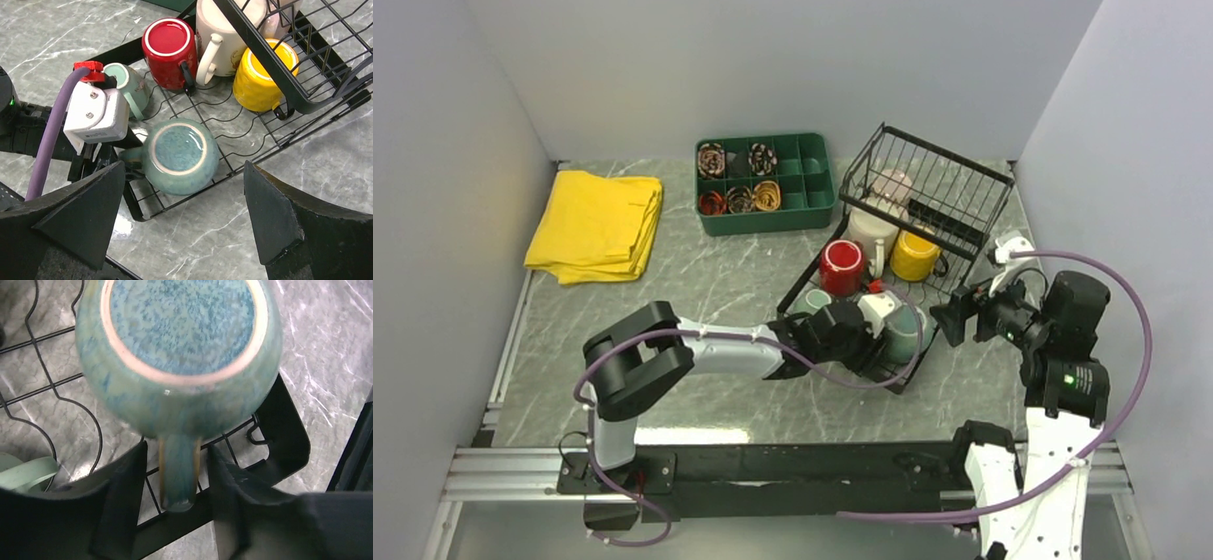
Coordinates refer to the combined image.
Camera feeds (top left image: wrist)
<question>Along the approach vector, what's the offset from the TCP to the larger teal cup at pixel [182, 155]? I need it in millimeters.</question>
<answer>91 mm</answer>
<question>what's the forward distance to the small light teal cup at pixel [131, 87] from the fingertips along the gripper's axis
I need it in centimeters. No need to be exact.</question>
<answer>22 cm</answer>
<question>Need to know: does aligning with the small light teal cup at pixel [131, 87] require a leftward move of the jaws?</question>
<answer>yes</answer>
